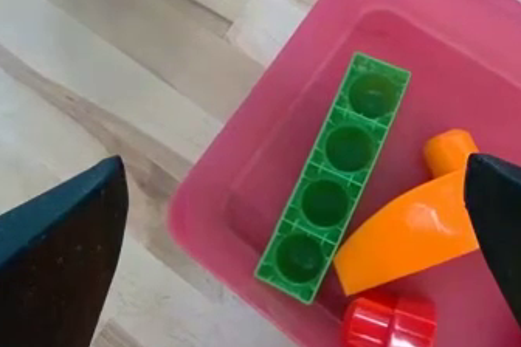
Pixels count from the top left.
required jaw opening for the long green block seen at column 306, row 239 (cm) ... 3.1
the long green block seen at column 306, row 239 observed depth (cm) ... 25.2
